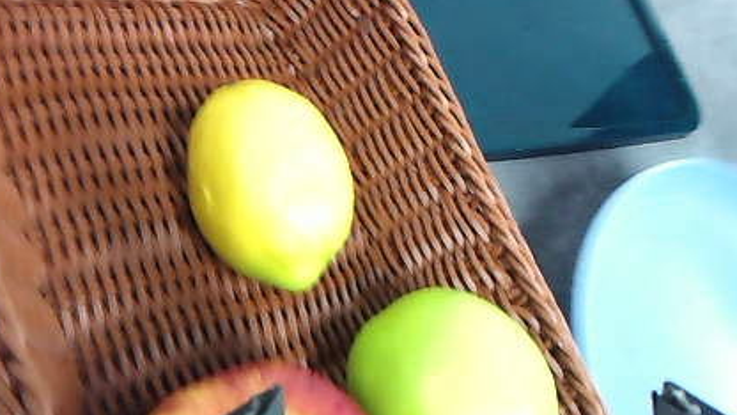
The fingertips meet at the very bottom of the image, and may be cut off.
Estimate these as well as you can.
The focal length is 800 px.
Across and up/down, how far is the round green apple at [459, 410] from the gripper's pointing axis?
0.4 centimetres left, 6.5 centimetres down

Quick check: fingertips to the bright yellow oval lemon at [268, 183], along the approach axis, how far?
14.9 centimetres

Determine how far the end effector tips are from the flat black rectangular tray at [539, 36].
40.1 centimetres

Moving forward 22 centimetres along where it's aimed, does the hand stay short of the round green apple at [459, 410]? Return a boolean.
false

